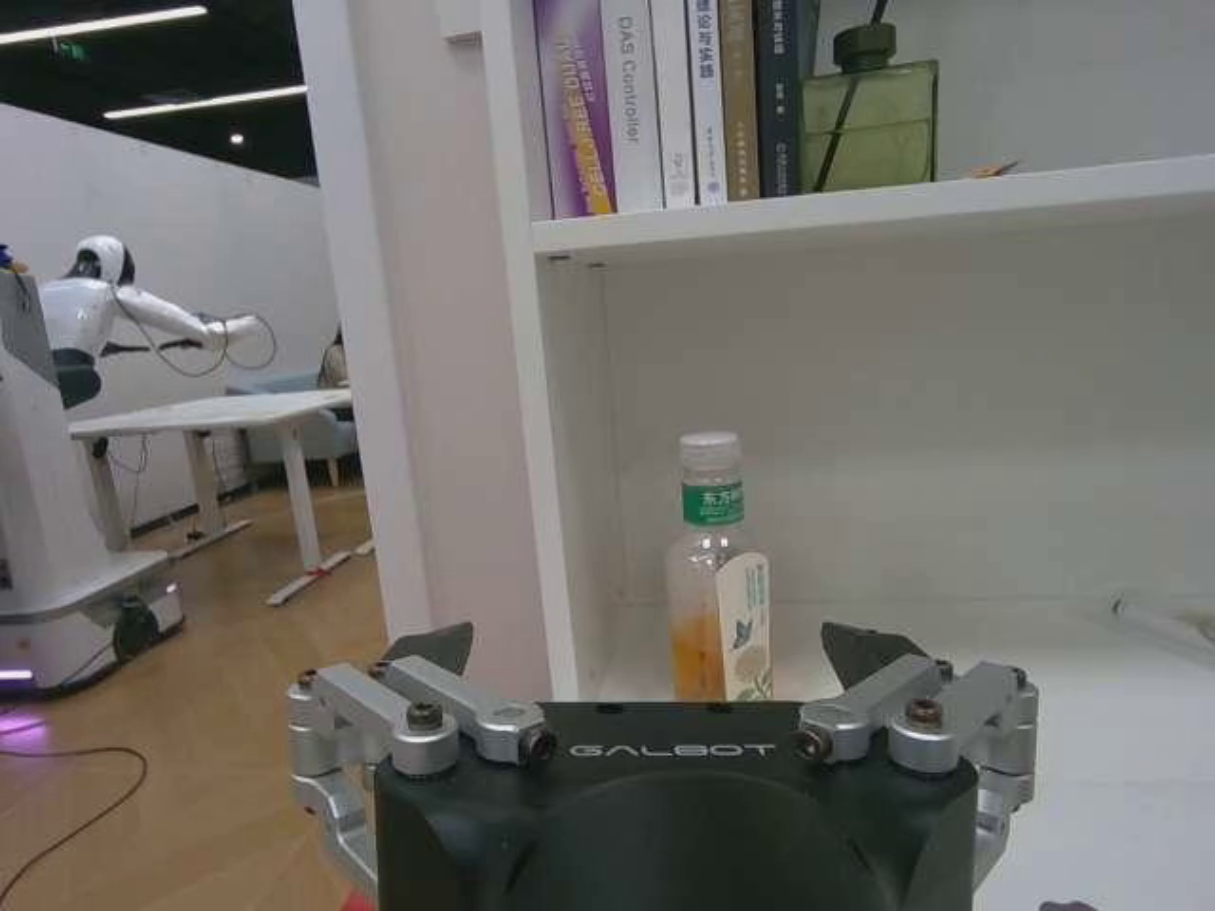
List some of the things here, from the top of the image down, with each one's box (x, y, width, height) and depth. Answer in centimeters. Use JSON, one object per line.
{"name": "book", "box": [602, 0, 61, 213], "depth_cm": 48.3}
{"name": "book", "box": [533, 0, 82, 218], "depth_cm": 47.0}
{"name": "book", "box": [651, 0, 46, 209], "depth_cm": 47.2}
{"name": "book", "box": [720, 0, 41, 201], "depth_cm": 45.0}
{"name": "book", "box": [687, 0, 40, 205], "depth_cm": 45.8}
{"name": "book", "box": [756, 0, 64, 197], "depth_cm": 44.5}
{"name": "green glass bottle", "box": [801, 23, 137, 169], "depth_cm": 50.1}
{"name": "white shelf", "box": [532, 156, 683, 108], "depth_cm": 38.8}
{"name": "white robot", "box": [0, 237, 258, 461], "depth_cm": 227.4}
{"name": "blue sofa", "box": [226, 372, 133, 114], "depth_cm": 473.4}
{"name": "white table", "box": [68, 389, 283, 216], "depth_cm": 302.0}
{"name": "clear plastic bottle", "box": [666, 433, 105, 267], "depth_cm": 48.3}
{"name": "white shelf", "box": [600, 600, 615, 311], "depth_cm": 38.6}

